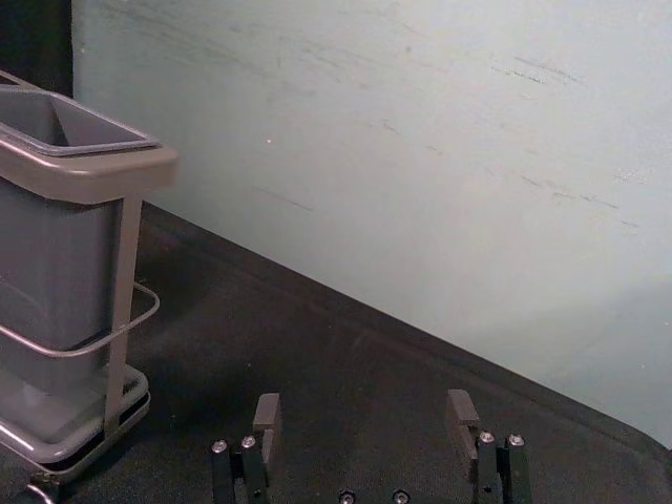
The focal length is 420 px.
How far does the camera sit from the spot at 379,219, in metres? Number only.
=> 0.713
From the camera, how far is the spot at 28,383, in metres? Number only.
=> 0.202
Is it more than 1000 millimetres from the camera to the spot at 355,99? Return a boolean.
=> False
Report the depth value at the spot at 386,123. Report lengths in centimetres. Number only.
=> 65.4
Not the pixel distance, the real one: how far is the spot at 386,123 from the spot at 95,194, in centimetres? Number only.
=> 56.9
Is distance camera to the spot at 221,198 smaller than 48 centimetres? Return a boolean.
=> False
